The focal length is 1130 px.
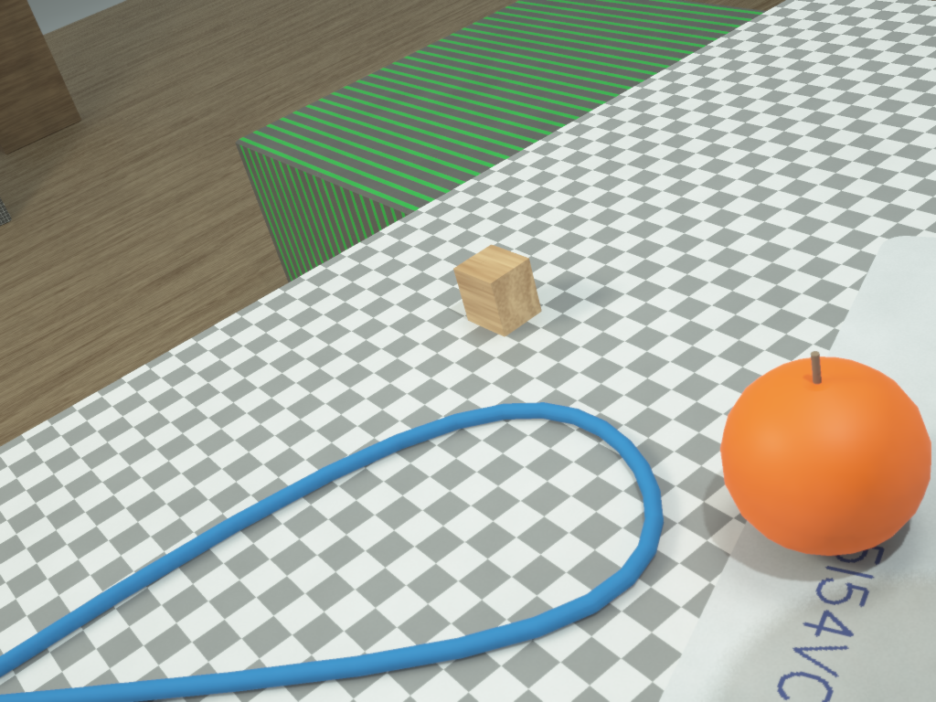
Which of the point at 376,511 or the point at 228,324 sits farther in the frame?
the point at 228,324

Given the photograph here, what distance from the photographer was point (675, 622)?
1.110ft

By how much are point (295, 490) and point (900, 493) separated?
0.712ft

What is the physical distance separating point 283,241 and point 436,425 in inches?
53.00

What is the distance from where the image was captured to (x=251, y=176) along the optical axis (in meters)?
1.71

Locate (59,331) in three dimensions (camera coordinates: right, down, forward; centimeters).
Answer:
(-80.9, -3.9, 223.7)

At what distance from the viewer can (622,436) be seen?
0.41 m

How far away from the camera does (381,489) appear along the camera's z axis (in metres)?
0.42

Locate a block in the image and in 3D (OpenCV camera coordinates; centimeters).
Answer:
(498, 290), at (1.3, -2.6, 47.7)

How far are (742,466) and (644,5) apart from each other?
153.9 centimetres

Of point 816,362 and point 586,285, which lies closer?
point 816,362

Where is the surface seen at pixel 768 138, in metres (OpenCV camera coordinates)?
(0.155, -0.110, 0.582)

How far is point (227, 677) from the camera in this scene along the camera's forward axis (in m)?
0.35

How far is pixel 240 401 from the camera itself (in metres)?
0.50

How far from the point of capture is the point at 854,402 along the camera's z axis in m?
0.32

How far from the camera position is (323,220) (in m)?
1.57

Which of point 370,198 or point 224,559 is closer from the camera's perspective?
point 224,559

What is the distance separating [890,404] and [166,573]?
25.5cm
